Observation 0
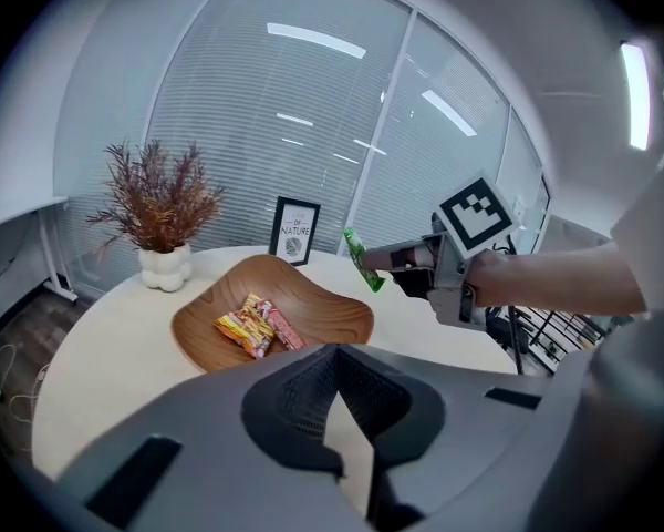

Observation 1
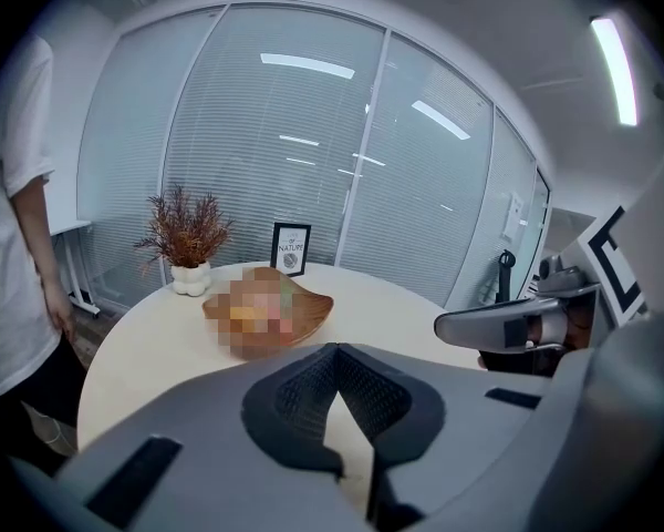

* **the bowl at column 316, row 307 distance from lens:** 36.8 centimeters
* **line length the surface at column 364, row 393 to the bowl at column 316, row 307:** 29.7 centimeters
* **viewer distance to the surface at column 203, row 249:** 34.9 centimeters
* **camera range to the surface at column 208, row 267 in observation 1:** 40.7 centimeters
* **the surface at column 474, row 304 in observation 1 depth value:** 143.4 centimeters
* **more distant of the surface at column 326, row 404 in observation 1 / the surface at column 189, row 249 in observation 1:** the surface at column 189, row 249 in observation 1
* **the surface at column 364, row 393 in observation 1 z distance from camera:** 7.7 centimeters
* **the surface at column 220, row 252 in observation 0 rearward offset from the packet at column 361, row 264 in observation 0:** 24.0 centimeters
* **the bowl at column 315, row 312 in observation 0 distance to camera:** 29.0 centimeters
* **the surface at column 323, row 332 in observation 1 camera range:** 37.0 centimeters
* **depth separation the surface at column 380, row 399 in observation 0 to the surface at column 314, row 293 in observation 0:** 24.1 centimeters
